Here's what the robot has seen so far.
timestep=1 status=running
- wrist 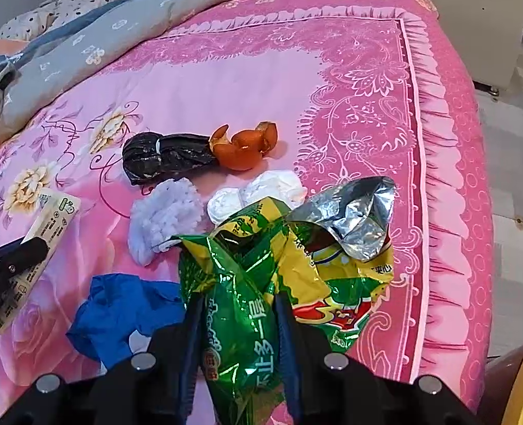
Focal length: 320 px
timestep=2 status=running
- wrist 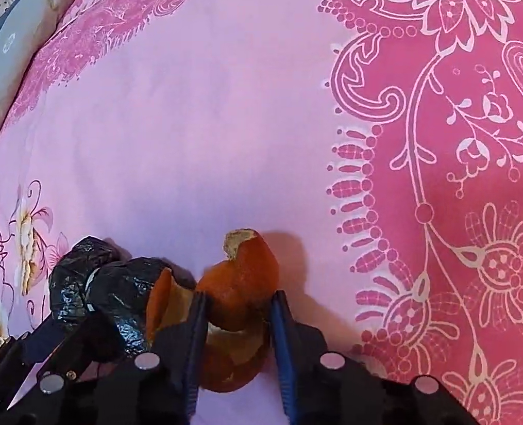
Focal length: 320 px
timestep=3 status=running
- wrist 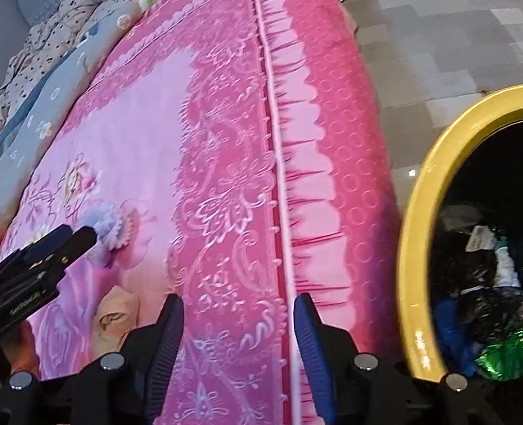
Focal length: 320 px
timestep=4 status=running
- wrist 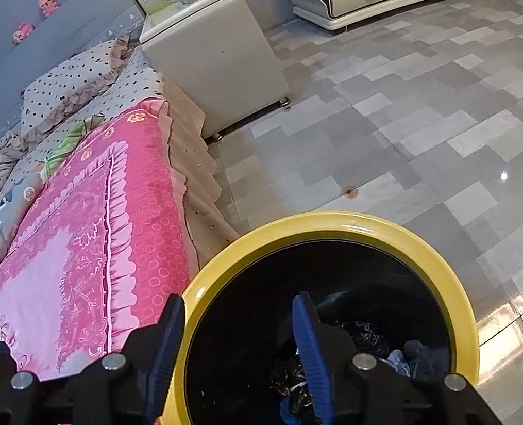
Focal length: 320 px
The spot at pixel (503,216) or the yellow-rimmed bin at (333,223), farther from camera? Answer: Of the spot at pixel (503,216) and the yellow-rimmed bin at (333,223), the camera is farther from the spot at pixel (503,216).
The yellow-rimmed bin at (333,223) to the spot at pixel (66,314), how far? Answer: The vector from the yellow-rimmed bin at (333,223) to the spot at pixel (66,314) has a length of 41.3 centimetres.
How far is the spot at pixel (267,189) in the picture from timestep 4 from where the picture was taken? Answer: The spot at pixel (267,189) in the picture from timestep 4 is at a depth of 112.9 centimetres.
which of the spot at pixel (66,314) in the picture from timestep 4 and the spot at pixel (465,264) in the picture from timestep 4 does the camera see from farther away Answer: Between the spot at pixel (66,314) in the picture from timestep 4 and the spot at pixel (465,264) in the picture from timestep 4, the more distant from the lens is the spot at pixel (465,264) in the picture from timestep 4.
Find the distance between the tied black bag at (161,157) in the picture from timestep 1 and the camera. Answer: The camera sees the tied black bag at (161,157) in the picture from timestep 1 at a depth of 31.3 centimetres.
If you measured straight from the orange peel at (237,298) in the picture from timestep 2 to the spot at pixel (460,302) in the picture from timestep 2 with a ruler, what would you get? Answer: distance from the orange peel at (237,298) in the picture from timestep 2 to the spot at pixel (460,302) in the picture from timestep 2 is roughly 8.1 centimetres
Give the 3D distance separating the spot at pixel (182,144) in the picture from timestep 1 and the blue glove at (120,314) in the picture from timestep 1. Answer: Measured in 3D, the distance from the spot at pixel (182,144) in the picture from timestep 1 to the blue glove at (120,314) in the picture from timestep 1 is 17.9 centimetres.
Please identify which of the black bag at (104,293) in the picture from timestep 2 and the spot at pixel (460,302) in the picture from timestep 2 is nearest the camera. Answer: Depth-wise, of the black bag at (104,293) in the picture from timestep 2 and the spot at pixel (460,302) in the picture from timestep 2, the nearer is the spot at pixel (460,302) in the picture from timestep 2.
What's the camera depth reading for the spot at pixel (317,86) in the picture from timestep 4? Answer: From the lens, the spot at pixel (317,86) in the picture from timestep 4 is about 141.8 centimetres away.
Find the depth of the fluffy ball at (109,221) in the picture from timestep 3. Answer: The fluffy ball at (109,221) in the picture from timestep 3 has a depth from the camera of 31.9 centimetres.
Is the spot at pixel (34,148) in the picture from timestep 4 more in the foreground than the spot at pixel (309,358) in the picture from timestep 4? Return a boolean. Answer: false
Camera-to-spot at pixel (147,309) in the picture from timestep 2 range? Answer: The distance from the camera to the spot at pixel (147,309) in the picture from timestep 2 is 12.0 centimetres.
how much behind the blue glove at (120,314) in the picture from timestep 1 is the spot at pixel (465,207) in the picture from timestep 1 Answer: Measured from the camera, the spot at pixel (465,207) in the picture from timestep 1 sits behind the blue glove at (120,314) in the picture from timestep 1 by 4.9 centimetres.
